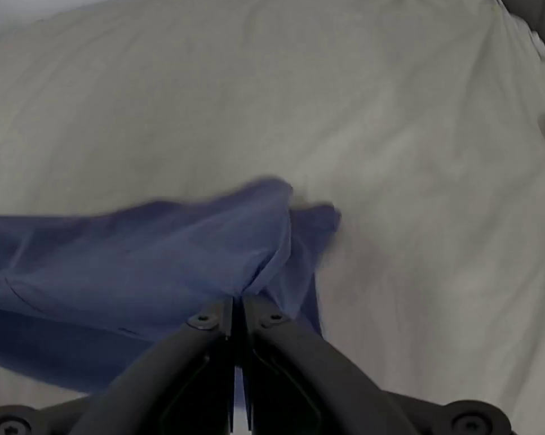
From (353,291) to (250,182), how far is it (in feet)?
0.45

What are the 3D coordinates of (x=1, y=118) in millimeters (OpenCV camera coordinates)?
(-499, -162, 427)

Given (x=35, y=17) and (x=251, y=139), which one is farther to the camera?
(x=35, y=17)

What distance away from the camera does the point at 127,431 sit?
0.158 ft

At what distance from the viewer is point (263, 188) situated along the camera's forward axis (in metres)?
0.29

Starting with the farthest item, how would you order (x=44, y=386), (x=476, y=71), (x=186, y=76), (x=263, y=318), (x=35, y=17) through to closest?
(x=35, y=17), (x=186, y=76), (x=476, y=71), (x=44, y=386), (x=263, y=318)

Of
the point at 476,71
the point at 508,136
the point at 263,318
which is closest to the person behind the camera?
the point at 263,318

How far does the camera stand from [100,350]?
21.4 centimetres

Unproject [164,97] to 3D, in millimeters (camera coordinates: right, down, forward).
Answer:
(-145, -159, 393)

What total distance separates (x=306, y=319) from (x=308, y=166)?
0.474 ft

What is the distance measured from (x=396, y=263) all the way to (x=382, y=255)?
0.042 ft

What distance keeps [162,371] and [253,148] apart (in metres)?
0.28

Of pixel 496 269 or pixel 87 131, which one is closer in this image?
pixel 496 269

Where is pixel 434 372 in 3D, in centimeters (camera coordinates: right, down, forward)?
(11.2, 11.1, 19.3)

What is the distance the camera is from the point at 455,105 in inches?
12.51

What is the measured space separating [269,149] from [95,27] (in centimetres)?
66.1

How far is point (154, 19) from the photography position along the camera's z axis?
0.58 meters

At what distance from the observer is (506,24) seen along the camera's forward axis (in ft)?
1.25

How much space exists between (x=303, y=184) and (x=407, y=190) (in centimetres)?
9.6

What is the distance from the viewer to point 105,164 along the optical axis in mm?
334

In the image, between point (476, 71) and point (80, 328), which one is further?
point (476, 71)

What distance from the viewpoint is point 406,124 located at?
313 mm

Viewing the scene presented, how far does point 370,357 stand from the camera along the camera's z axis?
20.7cm
